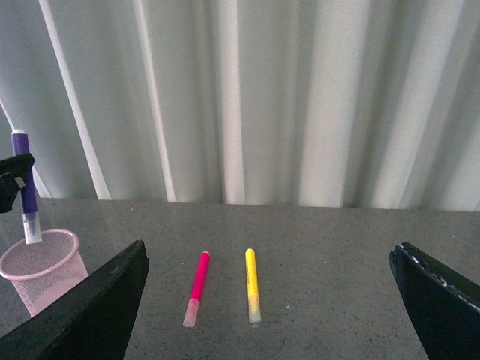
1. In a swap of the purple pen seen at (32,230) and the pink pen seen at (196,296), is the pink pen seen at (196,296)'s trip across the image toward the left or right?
left
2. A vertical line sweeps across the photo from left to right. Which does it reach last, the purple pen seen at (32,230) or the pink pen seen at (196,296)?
the pink pen
